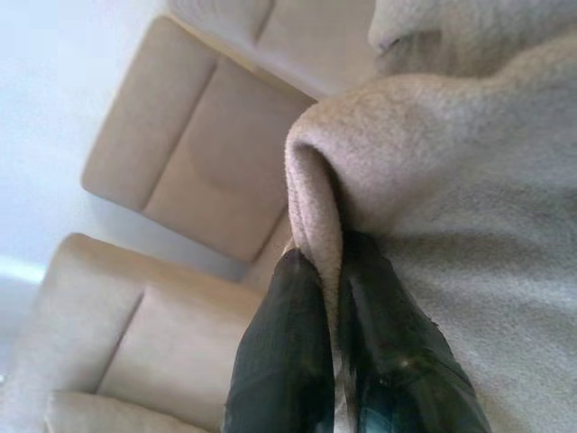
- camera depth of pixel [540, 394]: 95 millimeters.
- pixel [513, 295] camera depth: 88 millimeters.
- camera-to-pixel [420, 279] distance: 93 millimeters.
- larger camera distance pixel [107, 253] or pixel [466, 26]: Pixel [107, 253].
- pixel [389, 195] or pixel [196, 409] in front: Pixel [389, 195].
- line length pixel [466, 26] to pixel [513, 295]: 63 millimeters.
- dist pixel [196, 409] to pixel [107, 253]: 421 millimeters.
